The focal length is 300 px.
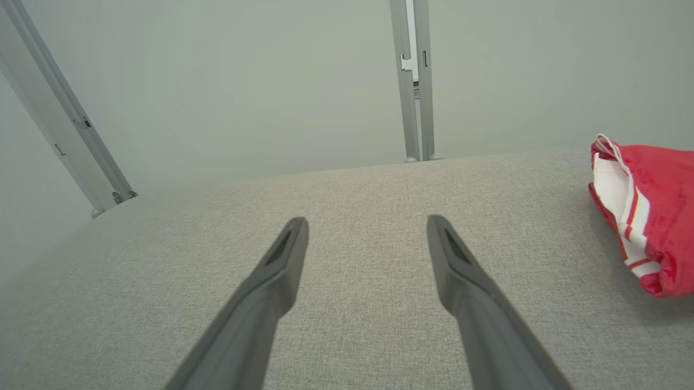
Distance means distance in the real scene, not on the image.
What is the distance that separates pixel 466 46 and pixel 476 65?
1.94 inches

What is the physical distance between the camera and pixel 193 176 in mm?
987

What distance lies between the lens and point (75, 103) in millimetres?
905

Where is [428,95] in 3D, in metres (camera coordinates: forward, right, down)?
(0.740, 0.204, -0.248)

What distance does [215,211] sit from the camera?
470 millimetres

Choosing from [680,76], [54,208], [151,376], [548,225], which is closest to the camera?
[151,376]

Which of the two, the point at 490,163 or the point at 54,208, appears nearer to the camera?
the point at 490,163

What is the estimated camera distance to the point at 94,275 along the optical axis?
386 millimetres

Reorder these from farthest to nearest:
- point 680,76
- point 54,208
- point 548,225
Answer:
point 54,208 > point 680,76 > point 548,225

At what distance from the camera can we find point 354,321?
24.7 cm

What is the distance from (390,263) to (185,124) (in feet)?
2.760

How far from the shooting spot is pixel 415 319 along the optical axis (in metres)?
0.237

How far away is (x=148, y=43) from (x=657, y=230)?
103.1cm

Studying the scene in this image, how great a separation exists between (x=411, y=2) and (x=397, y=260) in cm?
61.0

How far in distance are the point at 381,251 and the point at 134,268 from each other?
0.315 meters

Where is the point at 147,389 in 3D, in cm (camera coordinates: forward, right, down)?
(23.9, -16.3, 15.9)

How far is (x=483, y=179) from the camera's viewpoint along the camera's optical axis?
0.396 m

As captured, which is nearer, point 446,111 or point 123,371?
point 123,371

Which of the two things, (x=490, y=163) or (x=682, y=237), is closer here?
(x=682, y=237)

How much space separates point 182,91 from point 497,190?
0.848m

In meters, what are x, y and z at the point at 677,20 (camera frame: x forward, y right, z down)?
(0.546, 0.670, -0.357)

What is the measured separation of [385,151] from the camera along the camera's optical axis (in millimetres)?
833

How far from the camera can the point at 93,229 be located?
0.527 m
